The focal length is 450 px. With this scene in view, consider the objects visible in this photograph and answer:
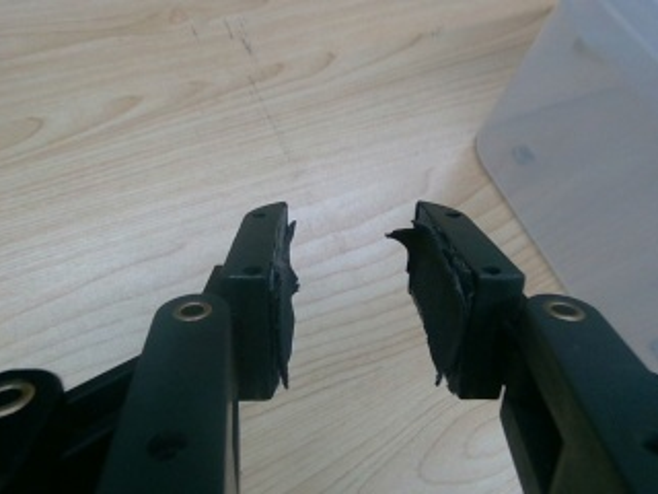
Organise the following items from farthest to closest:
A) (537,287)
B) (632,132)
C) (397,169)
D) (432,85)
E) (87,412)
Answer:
(432,85)
(397,169)
(537,287)
(632,132)
(87,412)

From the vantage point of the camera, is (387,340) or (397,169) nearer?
(387,340)

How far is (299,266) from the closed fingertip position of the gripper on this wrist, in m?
0.099

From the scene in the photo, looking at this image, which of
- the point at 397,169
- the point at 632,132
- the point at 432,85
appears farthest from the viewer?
the point at 432,85

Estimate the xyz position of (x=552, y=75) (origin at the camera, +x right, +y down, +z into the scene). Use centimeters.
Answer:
(9.4, -7.2, 18.8)

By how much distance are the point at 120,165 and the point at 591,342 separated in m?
0.217

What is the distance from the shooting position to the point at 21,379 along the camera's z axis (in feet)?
0.198

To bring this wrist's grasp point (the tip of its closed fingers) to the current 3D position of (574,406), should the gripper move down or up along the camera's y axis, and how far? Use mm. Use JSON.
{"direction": "down", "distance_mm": 18}

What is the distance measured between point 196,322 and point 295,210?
0.154m

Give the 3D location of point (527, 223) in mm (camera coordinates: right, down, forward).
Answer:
(102, -12, 231)

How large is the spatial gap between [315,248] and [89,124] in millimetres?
136

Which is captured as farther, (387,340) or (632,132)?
(387,340)

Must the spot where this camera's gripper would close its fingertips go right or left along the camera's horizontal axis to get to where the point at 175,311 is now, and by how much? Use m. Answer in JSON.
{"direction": "left", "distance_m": 0.033}

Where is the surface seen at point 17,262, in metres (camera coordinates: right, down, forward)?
(-0.138, 0.007, 0.193)

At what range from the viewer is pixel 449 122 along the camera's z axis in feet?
0.855

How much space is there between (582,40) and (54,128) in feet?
0.797

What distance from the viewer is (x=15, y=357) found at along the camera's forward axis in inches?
6.93

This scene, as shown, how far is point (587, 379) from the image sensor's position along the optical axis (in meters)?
0.059

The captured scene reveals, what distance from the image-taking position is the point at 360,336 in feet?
0.650

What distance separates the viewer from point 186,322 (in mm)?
71

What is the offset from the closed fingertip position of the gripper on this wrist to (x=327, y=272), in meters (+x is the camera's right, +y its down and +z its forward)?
(-0.008, 0.010, 0.098)

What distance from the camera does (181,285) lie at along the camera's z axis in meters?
0.198

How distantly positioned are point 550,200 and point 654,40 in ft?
0.261

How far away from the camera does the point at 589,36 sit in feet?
0.534

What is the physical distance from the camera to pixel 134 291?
0.194m

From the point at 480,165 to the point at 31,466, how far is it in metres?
0.241
